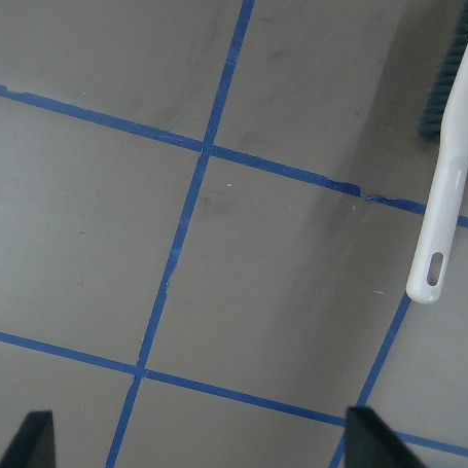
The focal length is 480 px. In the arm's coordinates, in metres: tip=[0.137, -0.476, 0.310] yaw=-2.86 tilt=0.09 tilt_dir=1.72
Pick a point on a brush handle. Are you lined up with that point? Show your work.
Brush handle: pixel (464, 123)
Going straight down, the gripper lands at: (178, 246)
Gap right in the picture ≈ 0.232 m
Gap up in the picture ≈ 0.109 m
Picture right, in the arm's axes = (cos(yaw), sin(yaw)) = (cos(-2.86), sin(-2.86)) = (-0.961, -0.278)
Picture up, in the arm's axes = (-sin(yaw), cos(yaw)) = (0.278, -0.961)
Move = gap right · picture right + gap up · picture up = 0.232 · (-0.961, -0.278) + 0.109 · (0.278, -0.961) = (-0.193, -0.169) m
New position = tip + move = (0.137, -0.476) + (-0.193, -0.169) = (-0.056, -0.645) m
Length of the move = √((-0.193)² + (-0.169)²) = 0.257 m
Lined up (within 0.02 m)? 0.257 ≥ 0.02, so no
